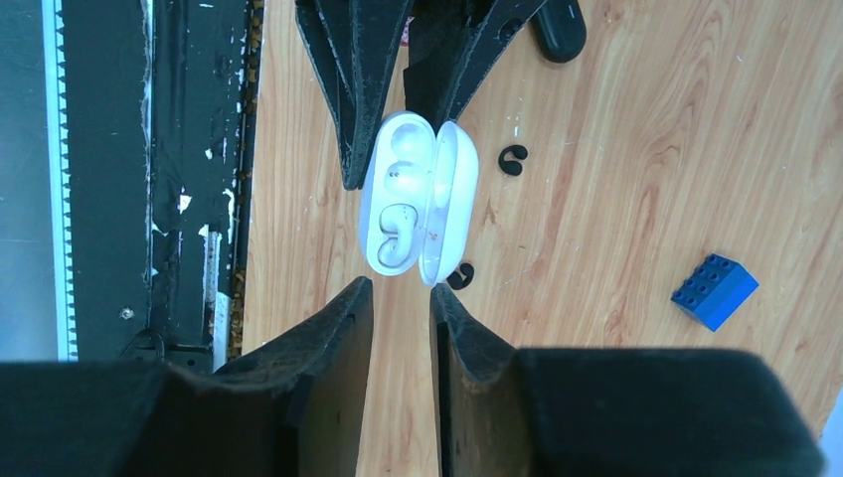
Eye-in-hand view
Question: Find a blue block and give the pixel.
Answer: column 715, row 290

